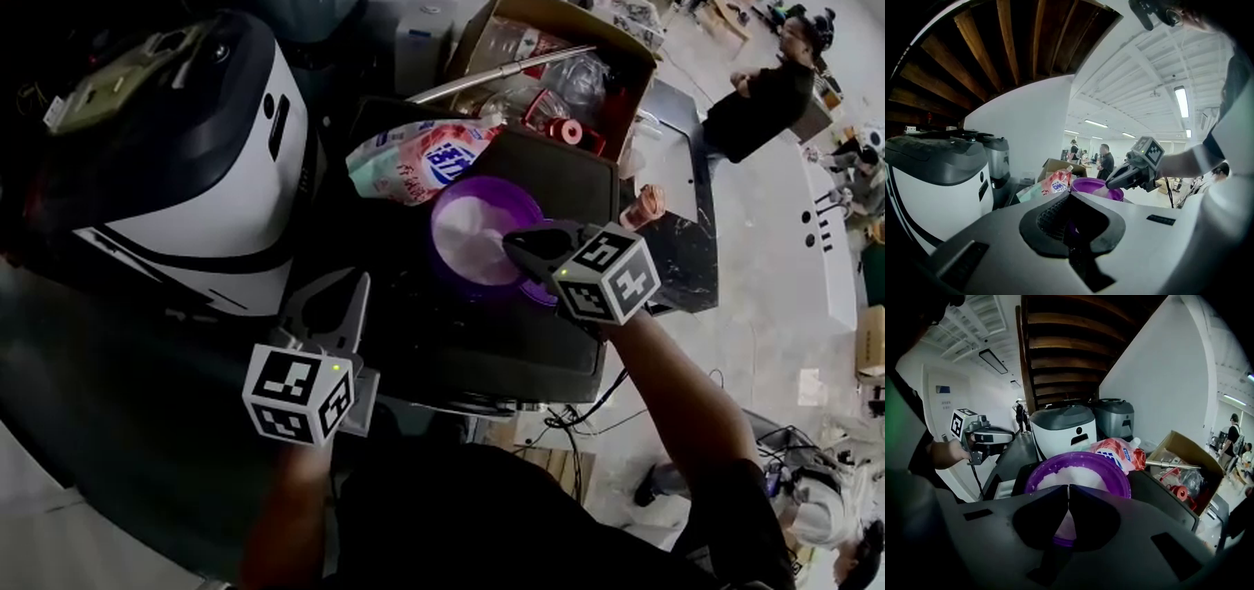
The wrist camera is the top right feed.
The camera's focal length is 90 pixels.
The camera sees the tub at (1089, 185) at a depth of 33.5 centimetres.
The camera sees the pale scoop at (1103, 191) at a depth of 24.3 centimetres.
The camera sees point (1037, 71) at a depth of 110.8 centimetres.
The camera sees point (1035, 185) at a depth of 32.2 centimetres.
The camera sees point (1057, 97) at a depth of 137.1 centimetres.
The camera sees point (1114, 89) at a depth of 168.4 centimetres.
